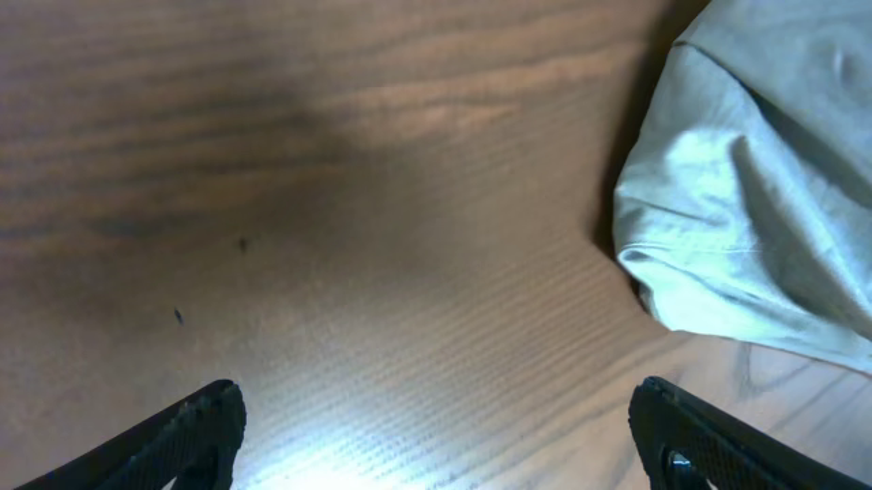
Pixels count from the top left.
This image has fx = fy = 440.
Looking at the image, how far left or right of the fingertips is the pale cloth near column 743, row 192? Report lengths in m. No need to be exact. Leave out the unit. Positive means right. 0.17
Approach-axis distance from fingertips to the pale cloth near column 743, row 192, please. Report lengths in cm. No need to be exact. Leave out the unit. 16
